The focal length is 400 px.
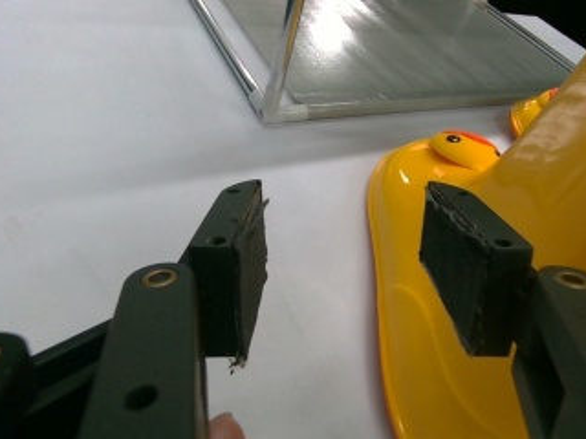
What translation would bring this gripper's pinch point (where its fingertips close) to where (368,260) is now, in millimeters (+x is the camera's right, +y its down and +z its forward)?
(25, 21, 109)

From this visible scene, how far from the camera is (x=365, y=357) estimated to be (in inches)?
7.19

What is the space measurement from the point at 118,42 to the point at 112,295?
0.210 metres

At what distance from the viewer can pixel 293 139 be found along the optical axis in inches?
10.80

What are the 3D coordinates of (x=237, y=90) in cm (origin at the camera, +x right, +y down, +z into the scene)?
(-4.1, -9.5, 29.7)

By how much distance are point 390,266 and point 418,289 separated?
2.5 cm

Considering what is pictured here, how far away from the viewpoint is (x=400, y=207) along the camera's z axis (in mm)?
216

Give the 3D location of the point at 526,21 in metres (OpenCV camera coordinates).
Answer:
(0.378, -0.322, 0.615)

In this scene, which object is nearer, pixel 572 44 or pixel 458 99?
pixel 458 99

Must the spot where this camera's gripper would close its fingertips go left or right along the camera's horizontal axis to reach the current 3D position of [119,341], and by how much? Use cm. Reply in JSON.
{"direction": "left", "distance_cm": 4.3}

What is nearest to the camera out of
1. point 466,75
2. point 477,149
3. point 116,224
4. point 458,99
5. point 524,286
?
point 524,286

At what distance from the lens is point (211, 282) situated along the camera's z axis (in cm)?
8.0

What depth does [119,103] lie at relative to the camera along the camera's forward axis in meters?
0.257

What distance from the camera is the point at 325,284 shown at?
204mm

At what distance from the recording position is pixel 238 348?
83mm

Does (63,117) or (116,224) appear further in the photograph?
(63,117)

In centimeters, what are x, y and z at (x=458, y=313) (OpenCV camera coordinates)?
(3.7, 2.1, 8.7)

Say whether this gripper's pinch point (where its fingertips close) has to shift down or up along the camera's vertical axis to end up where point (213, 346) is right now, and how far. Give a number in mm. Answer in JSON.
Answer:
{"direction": "down", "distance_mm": 24}

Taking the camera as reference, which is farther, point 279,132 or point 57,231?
point 279,132

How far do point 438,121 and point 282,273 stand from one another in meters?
0.220

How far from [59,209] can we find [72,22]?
0.595 feet

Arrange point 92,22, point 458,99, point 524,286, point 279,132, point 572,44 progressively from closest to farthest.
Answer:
point 524,286
point 279,132
point 92,22
point 458,99
point 572,44

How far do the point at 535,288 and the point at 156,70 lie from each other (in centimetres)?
28.6

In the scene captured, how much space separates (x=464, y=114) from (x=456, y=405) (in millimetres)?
291

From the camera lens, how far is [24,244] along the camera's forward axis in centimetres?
18.2

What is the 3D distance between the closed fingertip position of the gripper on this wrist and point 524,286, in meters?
0.047

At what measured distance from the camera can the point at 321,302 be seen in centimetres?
19.6
